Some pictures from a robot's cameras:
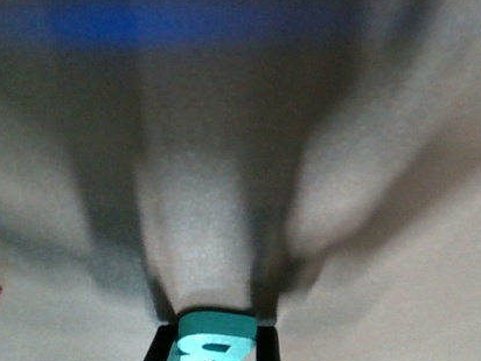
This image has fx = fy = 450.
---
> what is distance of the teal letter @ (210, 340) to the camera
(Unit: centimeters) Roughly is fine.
15
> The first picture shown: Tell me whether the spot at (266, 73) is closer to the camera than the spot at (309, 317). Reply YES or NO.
YES.
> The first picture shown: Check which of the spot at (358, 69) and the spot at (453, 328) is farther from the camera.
spot at (453, 328)
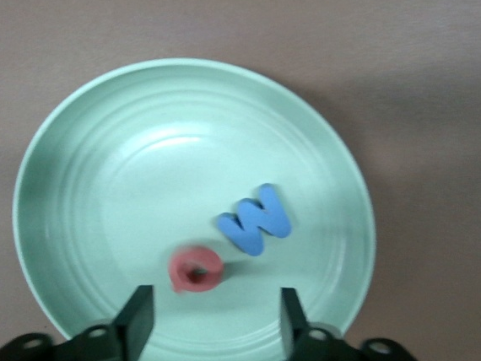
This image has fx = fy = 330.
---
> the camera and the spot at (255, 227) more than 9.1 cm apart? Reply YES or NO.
YES.
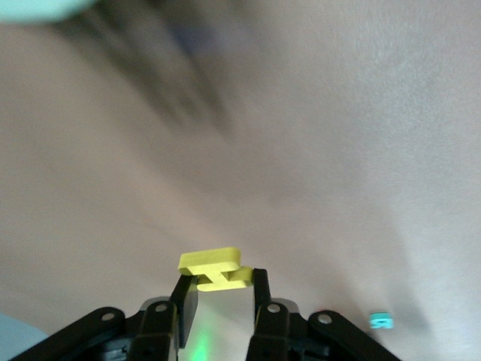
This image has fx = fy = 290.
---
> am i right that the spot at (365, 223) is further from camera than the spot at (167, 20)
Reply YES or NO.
YES.
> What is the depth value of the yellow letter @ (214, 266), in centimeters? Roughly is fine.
14
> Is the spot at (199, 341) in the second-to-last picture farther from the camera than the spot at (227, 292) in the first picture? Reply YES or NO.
YES.
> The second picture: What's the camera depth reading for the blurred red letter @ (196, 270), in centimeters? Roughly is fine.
20
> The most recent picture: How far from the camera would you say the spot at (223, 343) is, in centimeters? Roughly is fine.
57
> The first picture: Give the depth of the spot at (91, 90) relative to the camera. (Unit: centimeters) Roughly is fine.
8
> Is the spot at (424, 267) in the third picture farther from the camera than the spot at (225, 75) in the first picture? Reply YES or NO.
YES.
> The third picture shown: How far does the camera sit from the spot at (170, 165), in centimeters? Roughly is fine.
24
